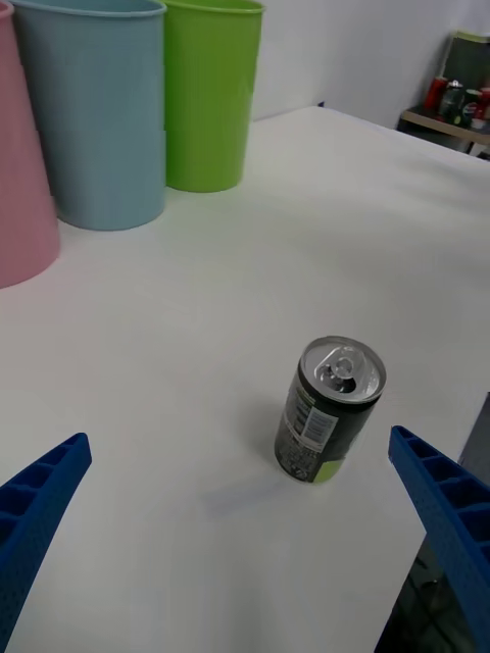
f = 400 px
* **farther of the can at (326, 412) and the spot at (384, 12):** the spot at (384, 12)
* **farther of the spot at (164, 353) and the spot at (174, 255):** the spot at (174, 255)
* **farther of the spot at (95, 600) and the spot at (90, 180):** the spot at (90, 180)
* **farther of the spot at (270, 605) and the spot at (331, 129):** the spot at (331, 129)
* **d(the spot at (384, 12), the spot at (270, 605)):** 132cm
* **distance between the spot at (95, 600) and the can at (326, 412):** 17cm
